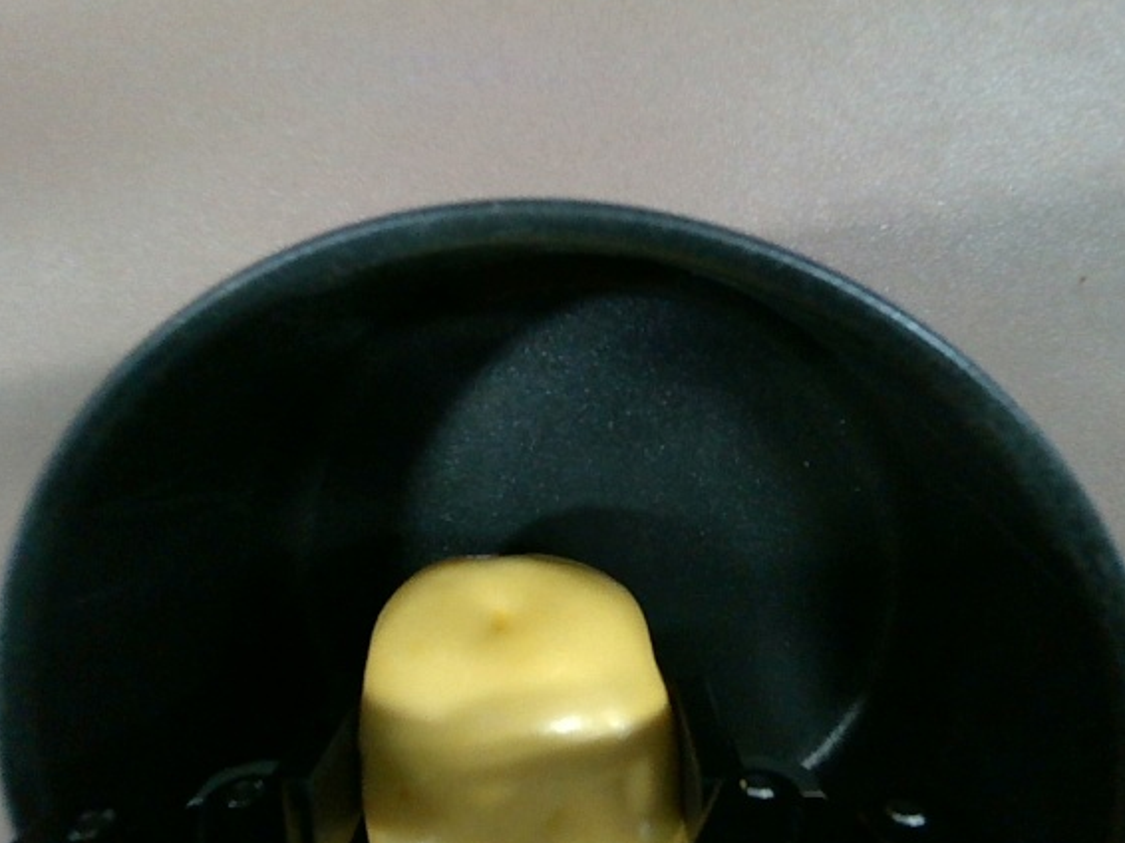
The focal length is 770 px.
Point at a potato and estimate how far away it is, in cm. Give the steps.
Location: (521, 736)
Opposite edges: (358, 730), (678, 730)
Span in pixels = 678 - 358 = 320 px
Physical span ≈ 5.8 cm
Distance = focal length · physical span / span in pixels = 770 · 5.8 / 320 = 14.0 cm
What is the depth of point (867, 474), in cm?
17.4
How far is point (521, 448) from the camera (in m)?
0.182
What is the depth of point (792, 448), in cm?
17.5
